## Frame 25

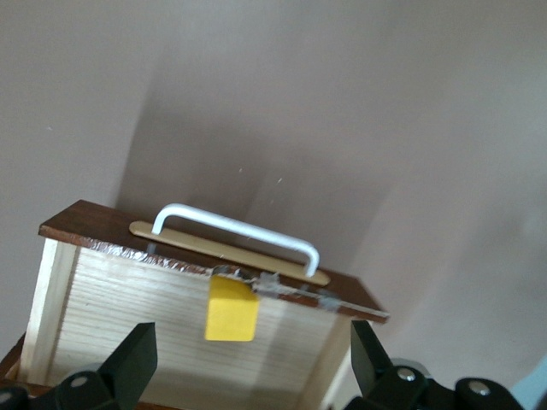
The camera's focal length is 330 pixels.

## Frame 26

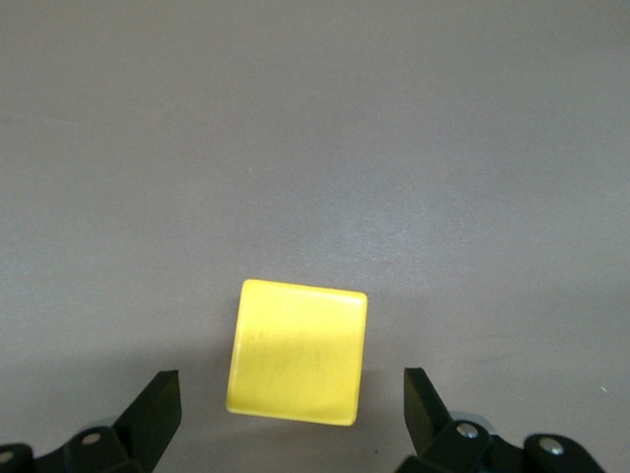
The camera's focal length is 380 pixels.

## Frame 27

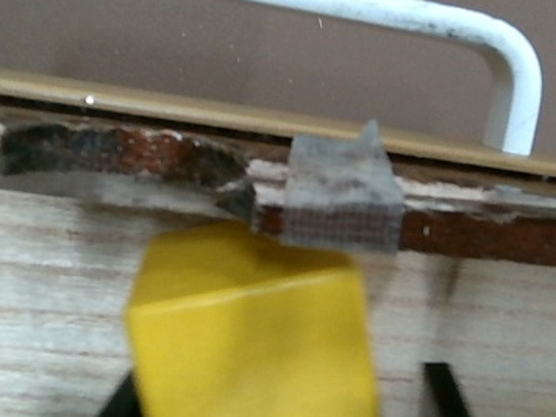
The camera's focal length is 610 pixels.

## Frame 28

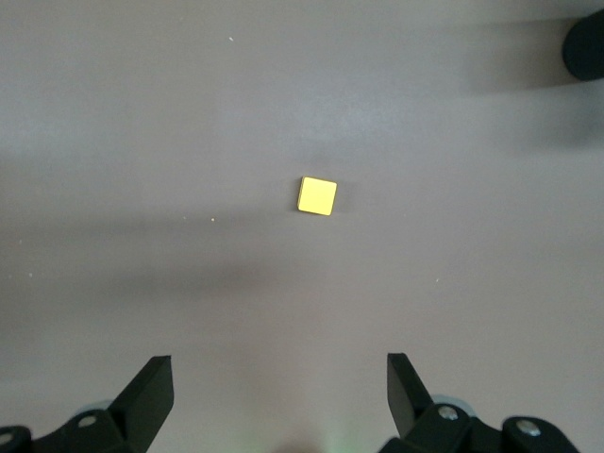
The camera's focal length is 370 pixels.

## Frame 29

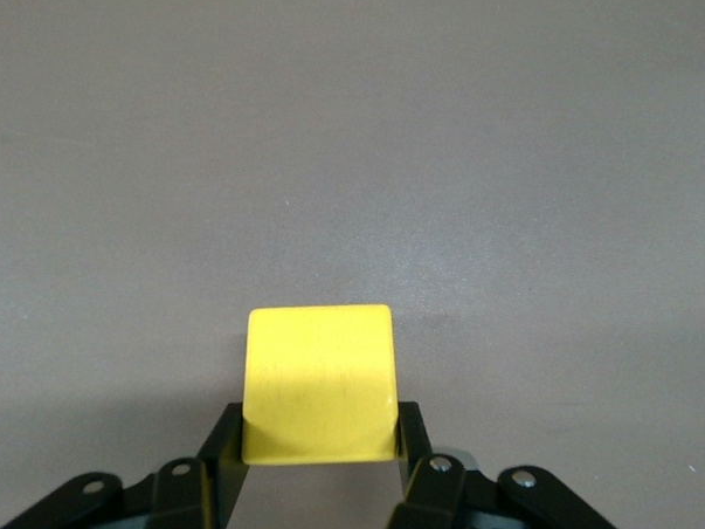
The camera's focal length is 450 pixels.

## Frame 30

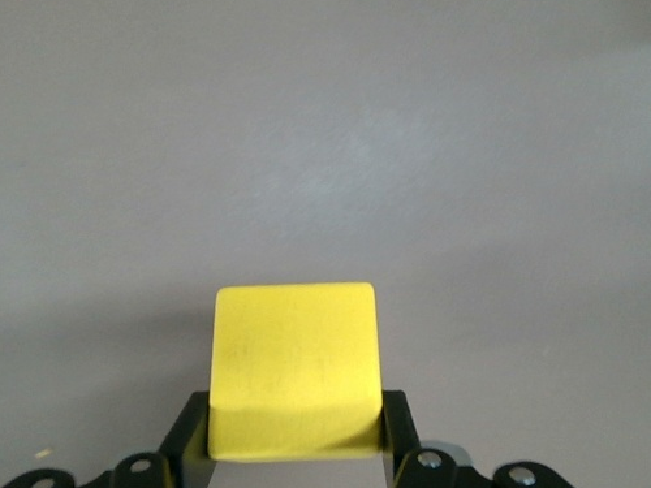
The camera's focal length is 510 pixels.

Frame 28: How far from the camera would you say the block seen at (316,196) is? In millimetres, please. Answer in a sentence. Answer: The range from the camera to the block seen at (316,196) is 557mm.
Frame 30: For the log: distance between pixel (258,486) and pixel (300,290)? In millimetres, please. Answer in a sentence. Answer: The direct distance between pixel (258,486) and pixel (300,290) works out to 205mm.
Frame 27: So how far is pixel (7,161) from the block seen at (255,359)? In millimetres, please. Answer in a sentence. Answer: Between pixel (7,161) and the block seen at (255,359), the distance is 61mm.
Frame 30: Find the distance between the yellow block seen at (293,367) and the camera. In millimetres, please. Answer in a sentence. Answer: The estimated depth of the yellow block seen at (293,367) from the camera is 144mm.
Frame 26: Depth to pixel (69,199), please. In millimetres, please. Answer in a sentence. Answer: Measured from the camera, pixel (69,199) is 195mm away.
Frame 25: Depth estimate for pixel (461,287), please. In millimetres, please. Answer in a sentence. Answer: The distance between the lens and pixel (461,287) is 571mm.
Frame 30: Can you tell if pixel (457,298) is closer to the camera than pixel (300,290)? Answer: No.
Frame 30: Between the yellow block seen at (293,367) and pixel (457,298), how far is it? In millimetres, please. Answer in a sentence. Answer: The straight-line distance between pixel (457,298) and the yellow block seen at (293,367) is 192mm.
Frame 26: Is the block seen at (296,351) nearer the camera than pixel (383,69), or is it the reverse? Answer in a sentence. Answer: Comparing the block seen at (296,351) and pixel (383,69), the smaller distance from the camera belongs to the block seen at (296,351).
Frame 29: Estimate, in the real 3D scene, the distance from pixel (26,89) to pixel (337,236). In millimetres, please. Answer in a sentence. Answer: In the real scene, pixel (26,89) and pixel (337,236) are separated by 162mm, point to point.
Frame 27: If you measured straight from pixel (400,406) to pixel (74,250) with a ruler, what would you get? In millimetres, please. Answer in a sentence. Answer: Going straight from pixel (400,406) to pixel (74,250) covers 106mm.
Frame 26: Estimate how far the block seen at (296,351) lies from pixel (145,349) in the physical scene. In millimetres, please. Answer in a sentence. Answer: The block seen at (296,351) lies at a distance from pixel (145,349) of about 88mm.
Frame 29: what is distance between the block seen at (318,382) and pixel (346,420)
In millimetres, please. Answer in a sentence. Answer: The distance from the block seen at (318,382) to pixel (346,420) is 15mm.
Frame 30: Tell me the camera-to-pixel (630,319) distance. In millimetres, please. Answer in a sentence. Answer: The camera is separated from pixel (630,319) by 324mm.
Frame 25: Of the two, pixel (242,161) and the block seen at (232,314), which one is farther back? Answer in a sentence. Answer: Given pixel (242,161) and the block seen at (232,314), the farther one from the lens is pixel (242,161).
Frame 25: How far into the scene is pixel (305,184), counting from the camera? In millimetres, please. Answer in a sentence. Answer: Pixel (305,184) is at a depth of 464mm.
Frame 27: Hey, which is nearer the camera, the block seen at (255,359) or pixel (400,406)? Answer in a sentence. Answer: The block seen at (255,359) and pixel (400,406) differ in depth, and the closer of them is the block seen at (255,359).
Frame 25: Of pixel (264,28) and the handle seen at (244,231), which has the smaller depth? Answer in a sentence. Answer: Between pixel (264,28) and the handle seen at (244,231), the one more in the foreground is the handle seen at (244,231).
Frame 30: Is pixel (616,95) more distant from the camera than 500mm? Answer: No.
